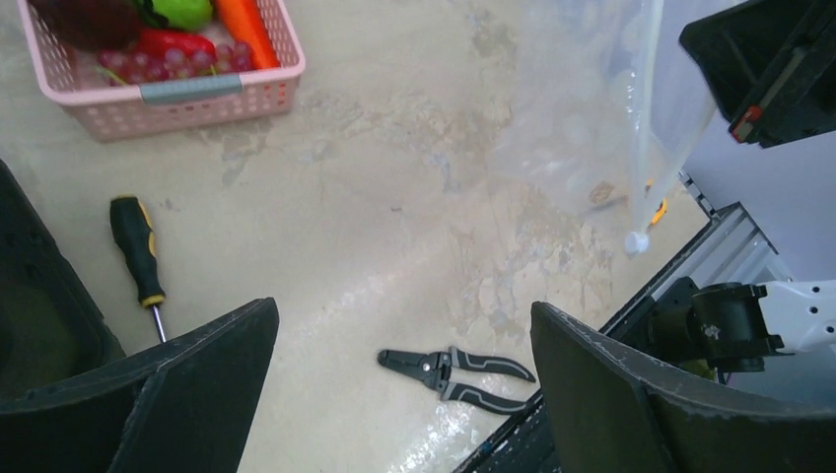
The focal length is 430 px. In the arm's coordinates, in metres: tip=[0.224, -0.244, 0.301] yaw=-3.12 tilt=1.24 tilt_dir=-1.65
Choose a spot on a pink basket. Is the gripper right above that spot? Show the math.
Pink basket: pixel (131, 110)
Spot straight below the gripper: (323, 372)
Gap right in the picture ≈ -0.193 m
Gap up in the picture ≈ 0.212 m
Picture right, in the arm's axes = (cos(yaw), sin(yaw)) = (cos(-3.12), sin(-3.12)) = (-1.000, -0.022)
Picture up, in the arm's axes = (-sin(yaw), cos(yaw)) = (0.022, -1.000)
Move = gap right * picture right + gap up * picture up = -0.193 * (-1.000, -0.022) + 0.212 * (0.022, -1.000) = (0.198, -0.208) m
New position = tip + move = (0.224, -0.244) + (0.198, -0.208) = (0.422, -0.452) m
Distance to move = sqrt(0.198^2 + (-0.208)^2) = 0.287 m
Lined up (within 0.02 m)? 0.287 >= 0.02, so no
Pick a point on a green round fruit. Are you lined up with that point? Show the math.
Green round fruit: pixel (186, 22)
Spot straight below the gripper: (323, 372)
Gap right in the picture ≈ -0.173 m
Gap up in the picture ≈ 0.331 m
Picture right, in the arm's axes = (cos(yaw), sin(yaw)) = (cos(-3.12), sin(-3.12)) = (-1.000, -0.022)
Picture up, in the arm's axes = (-sin(yaw), cos(yaw)) = (0.022, -1.000)
Move = gap right * picture right + gap up * picture up = -0.173 * (-1.000, -0.022) + 0.331 * (0.022, -1.000) = (0.180, -0.327) m
New position = tip + move = (0.224, -0.244) + (0.180, -0.327) = (0.404, -0.571) m
Distance to move = sqrt(0.180^2 + (-0.327)^2) = 0.373 m
Lined up (within 0.02 m)? 0.373 >= 0.02, so no
